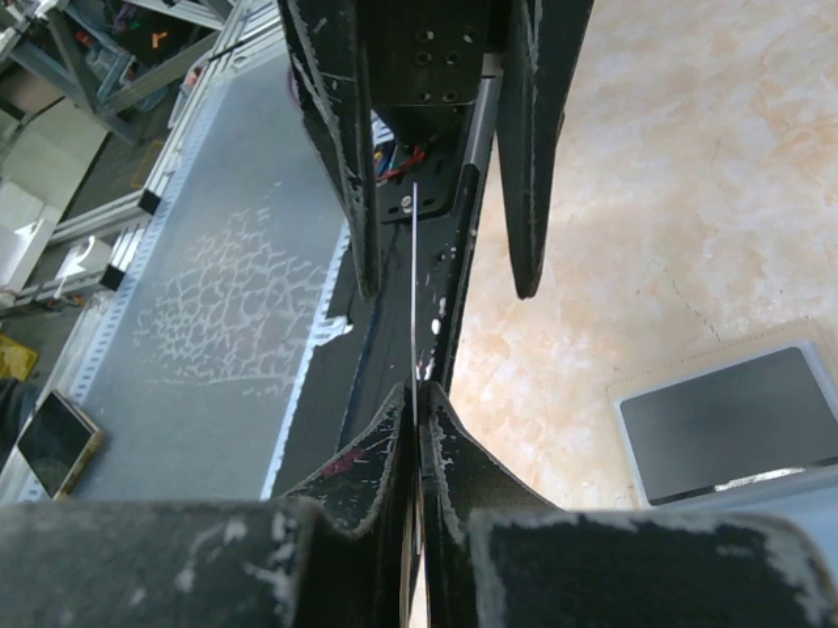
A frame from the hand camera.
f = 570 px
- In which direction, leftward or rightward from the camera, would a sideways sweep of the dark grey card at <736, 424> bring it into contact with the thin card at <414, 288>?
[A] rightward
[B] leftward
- B
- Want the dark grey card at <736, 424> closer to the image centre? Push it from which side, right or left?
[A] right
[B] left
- A
